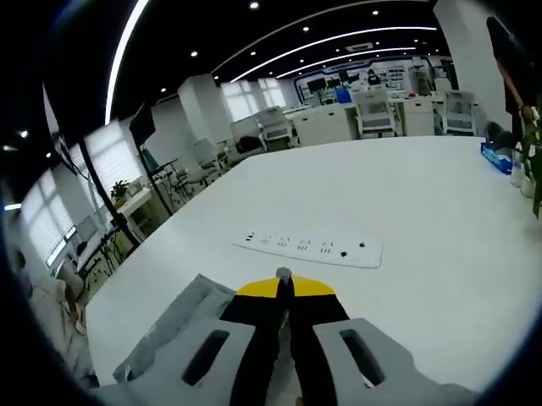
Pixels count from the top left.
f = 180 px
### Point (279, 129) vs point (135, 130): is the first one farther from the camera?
yes

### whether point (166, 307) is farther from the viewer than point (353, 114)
no

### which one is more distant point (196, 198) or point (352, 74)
point (352, 74)

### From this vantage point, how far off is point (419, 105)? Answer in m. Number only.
1.48

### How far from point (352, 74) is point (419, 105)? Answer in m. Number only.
4.24

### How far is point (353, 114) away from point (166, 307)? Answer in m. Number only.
2.76

